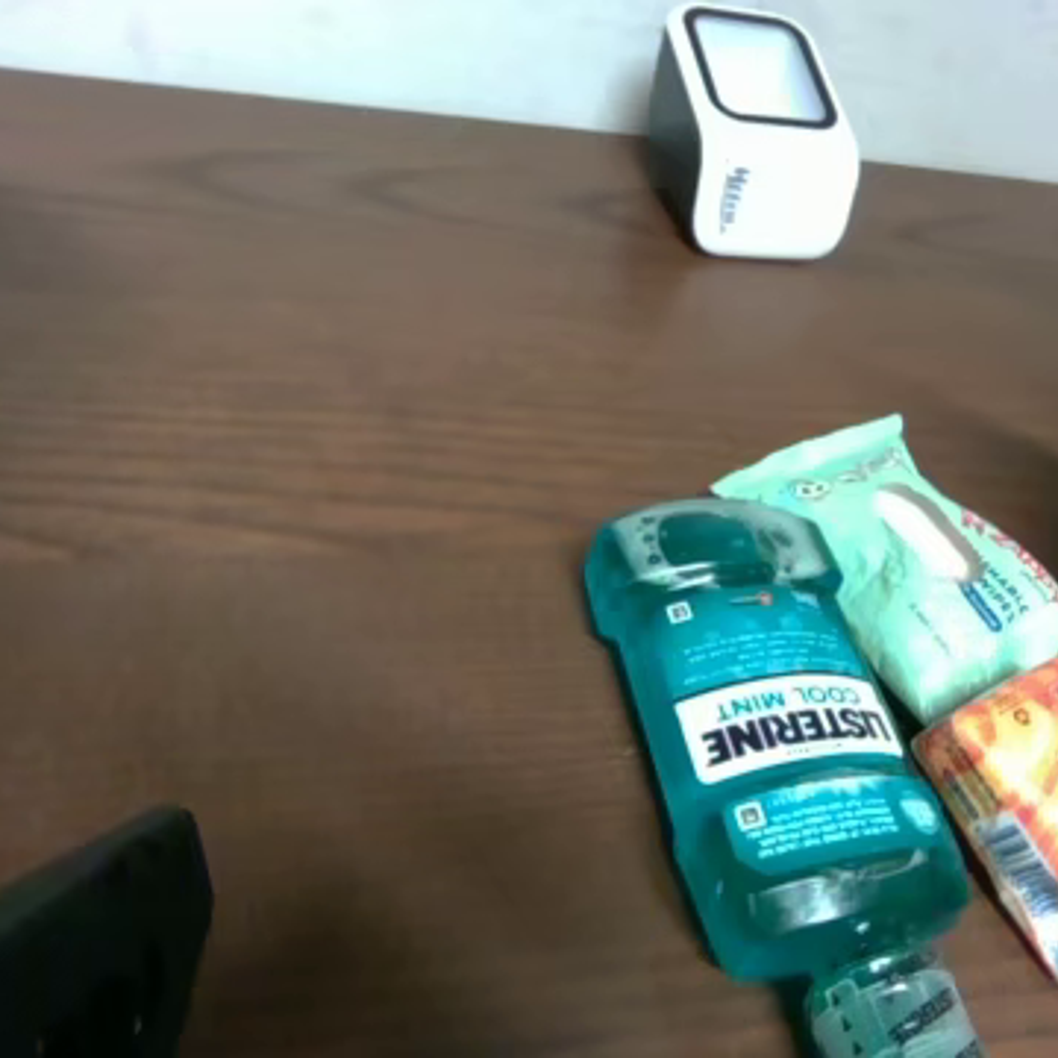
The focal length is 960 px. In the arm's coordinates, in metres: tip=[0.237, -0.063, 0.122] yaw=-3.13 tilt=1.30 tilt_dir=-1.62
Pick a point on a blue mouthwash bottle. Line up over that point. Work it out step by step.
Blue mouthwash bottle: pixel (809, 836)
Where the gripper would land: below the picture
Offset right in the picture ~ 0.058 m
Offset up in the picture ~ 0.064 m
Picture right, in the arm's axes = (cos(yaw), sin(yaw)) = (cos(-3.13), sin(-3.13)) = (-1.000, -0.012)
Picture up, in the arm's axes = (-sin(yaw), cos(yaw)) = (0.012, -1.000)
Move = offset right * picture right + offset up * picture up = 0.058 * (-1.000, -0.012) + 0.064 * (0.012, -1.000) = (-0.057, -0.065) m
Goal = tip + move = (0.237, -0.063) + (-0.057, -0.065) = (0.180, -0.128) m
Distance to move = sqrt((-0.057)**2 + (-0.065)**2) = 0.086 m
Already lined up (within 0.02 m)? 0.086 >= 0.02, so no
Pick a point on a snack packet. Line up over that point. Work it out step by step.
Snack packet: pixel (1044, 768)
Where the gripper would land: below the picture
Offset right in the picture ~ 0.122 m
Offset up in the picture ~ 0.090 m
Picture right, in the arm's axes = (cos(yaw), sin(yaw)) = (cos(-3.13), sin(-3.13)) = (-1.000, -0.012)
Picture up, in the arm's axes = (-sin(yaw), cos(yaw)) = (0.012, -1.000)
Move = offset right * picture right + offset up * picture up = 0.122 * (-1.000, -0.012) + 0.090 * (0.012, -1.000) = (-0.121, -0.091) m
Goal = tip + move = (0.237, -0.063) + (-0.121, -0.091) = (0.116, -0.154) m
Distance to move = sqrt((-0.121)**2 + (-0.091)**2) = 0.151 m
Already lined up (within 0.02 m)? 0.151 >= 0.02, so no
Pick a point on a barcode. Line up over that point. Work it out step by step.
Barcode: pixel (1012, 853)
Where the gripper would land: below the picture
Offset right in the picture ~ 0.118 m
Offset up in the picture ~ 0.075 m
Picture right, in the arm's axes = (cos(yaw), sin(yaw)) = (cos(-3.13), sin(-3.13)) = (-1.000, -0.012)
Picture up, in the arm's axes = (-sin(yaw), cos(yaw)) = (0.012, -1.000)
Move = offset right * picture right + offset up * picture up = 0.118 * (-1.000, -0.012) + 0.075 * (0.012, -1.000) = (-0.117, -0.076) m
Goal = tip + move = (0.237, -0.063) + (-0.117, -0.076) = (0.120, -0.139) m
Distance to move = sqrt((-0.117)**2 + (-0.076)**2) = 0.140 m
Already lined up (within 0.02 m)? 0.140 >= 0.02, so no
